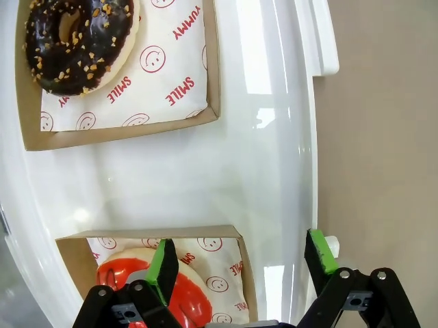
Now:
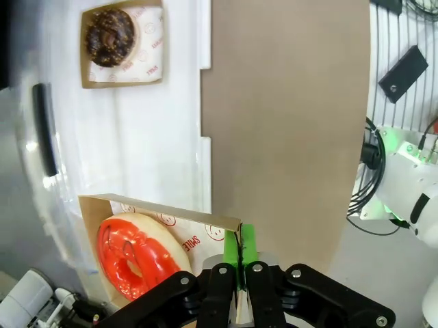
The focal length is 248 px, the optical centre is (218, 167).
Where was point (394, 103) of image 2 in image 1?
out of view
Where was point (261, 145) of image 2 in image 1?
[407, 225]
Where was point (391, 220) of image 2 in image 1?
out of view
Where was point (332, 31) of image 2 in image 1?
out of view
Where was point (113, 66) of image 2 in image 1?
[84, 91]
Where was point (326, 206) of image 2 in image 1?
out of view
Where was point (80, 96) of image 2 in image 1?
[35, 162]
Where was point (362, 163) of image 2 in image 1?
out of view
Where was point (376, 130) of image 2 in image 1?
out of view
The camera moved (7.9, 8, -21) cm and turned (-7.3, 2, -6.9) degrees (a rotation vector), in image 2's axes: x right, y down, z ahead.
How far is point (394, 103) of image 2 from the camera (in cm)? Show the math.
In image 1: out of view, so can't triangulate
Estimated depth ≈ 43.8 cm
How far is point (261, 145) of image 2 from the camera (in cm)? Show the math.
In image 1: (407, 225)
Lens distortion: too large to triangulate
Estimated depth ≈ 38.0 cm
